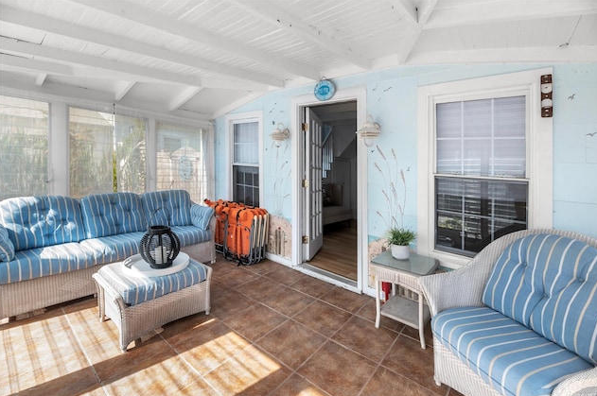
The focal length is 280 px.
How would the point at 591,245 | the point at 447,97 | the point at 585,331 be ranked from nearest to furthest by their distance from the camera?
the point at 585,331 < the point at 591,245 < the point at 447,97

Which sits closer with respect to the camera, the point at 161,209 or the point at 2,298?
the point at 2,298

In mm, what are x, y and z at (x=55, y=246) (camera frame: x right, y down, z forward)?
(-2574, 510, 2950)

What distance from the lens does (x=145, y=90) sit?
4.07m

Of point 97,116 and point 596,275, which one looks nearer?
point 596,275

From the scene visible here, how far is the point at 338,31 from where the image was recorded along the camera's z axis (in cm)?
238

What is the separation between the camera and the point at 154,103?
14.7 ft

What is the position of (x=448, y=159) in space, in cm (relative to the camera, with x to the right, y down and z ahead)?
(141, -36, 260)

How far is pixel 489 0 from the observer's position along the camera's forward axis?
1717mm

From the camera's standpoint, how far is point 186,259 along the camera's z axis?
104 inches

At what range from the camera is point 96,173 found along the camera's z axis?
12.8 feet

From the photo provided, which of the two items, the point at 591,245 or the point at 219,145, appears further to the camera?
the point at 219,145

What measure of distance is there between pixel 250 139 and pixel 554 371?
4.26 metres

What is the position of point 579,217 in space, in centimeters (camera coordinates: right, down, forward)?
(206, 15, 204)

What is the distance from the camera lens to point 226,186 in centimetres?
502

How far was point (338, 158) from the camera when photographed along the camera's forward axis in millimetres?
6975

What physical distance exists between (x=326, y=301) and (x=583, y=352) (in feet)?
6.51

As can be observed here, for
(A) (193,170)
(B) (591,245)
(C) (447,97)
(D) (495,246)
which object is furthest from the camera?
(A) (193,170)

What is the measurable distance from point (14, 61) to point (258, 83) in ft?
8.05

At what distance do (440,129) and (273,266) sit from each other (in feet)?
8.85

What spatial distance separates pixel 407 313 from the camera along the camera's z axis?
7.87ft

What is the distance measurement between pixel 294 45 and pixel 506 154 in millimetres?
2149

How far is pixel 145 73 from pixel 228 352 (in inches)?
122
